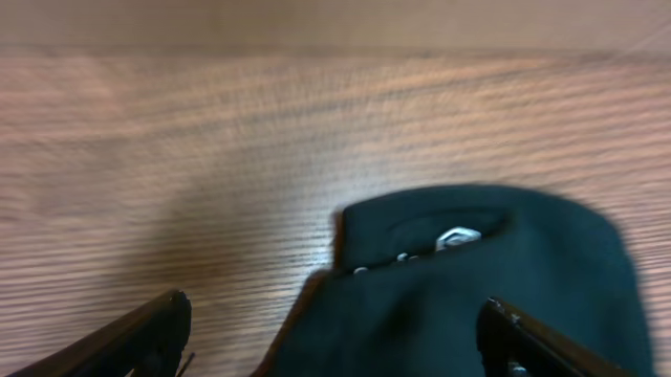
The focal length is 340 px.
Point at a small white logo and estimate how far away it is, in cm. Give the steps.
Pixel: (457, 236)
Endpoints: (436, 242), (476, 230)
Apparent size = √((476 - 436)² + (242 - 230)²) = 42 px
Physical size ≈ 2.1 cm
Depth = focal length × physical size / apparent size = 340 × 2.1 / 42 = 17.0 cm
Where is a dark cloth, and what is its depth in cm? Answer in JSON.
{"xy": [385, 325], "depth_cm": 14.9}
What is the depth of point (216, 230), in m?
0.152
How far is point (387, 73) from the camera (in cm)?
18.3
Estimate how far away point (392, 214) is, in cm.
16.3
